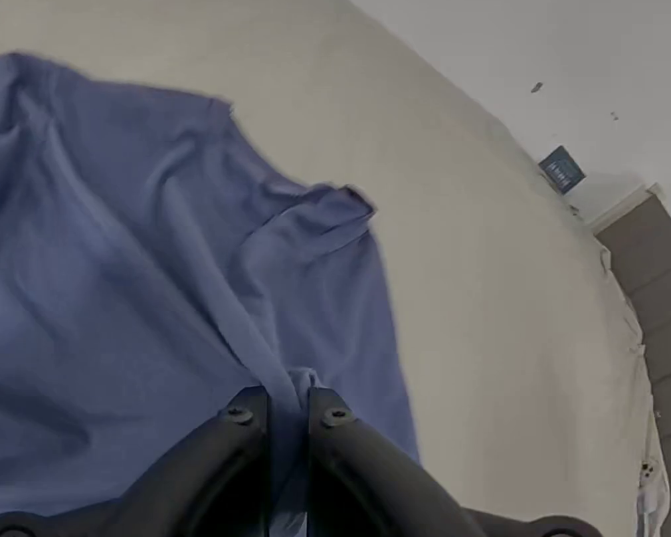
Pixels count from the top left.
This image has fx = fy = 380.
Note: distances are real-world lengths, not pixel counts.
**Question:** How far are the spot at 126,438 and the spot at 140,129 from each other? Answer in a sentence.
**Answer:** The spot at 140,129 lies at a distance from the spot at 126,438 of about 192 millimeters.

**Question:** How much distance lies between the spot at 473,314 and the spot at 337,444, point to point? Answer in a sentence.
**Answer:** The actual distance between the spot at 473,314 and the spot at 337,444 is close to 356 millimeters.

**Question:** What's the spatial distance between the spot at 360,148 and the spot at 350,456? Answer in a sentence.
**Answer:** The straight-line distance between the spot at 360,148 and the spot at 350,456 is 374 millimeters.

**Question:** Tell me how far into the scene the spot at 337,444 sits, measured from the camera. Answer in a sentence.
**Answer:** The depth of the spot at 337,444 is 81 millimeters.

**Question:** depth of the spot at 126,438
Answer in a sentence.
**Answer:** The distance from the camera to the spot at 126,438 is 141 millimeters.

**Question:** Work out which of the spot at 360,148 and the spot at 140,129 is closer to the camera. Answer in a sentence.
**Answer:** Of the spot at 360,148 and the spot at 140,129, the one in front from the camera's view is the spot at 140,129.

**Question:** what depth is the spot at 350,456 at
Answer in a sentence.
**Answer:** In this image, the depth of the spot at 350,456 is roughly 77 millimeters.

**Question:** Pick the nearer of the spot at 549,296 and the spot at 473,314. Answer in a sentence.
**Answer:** Of the spot at 549,296 and the spot at 473,314, the shallower in depth is the spot at 473,314.

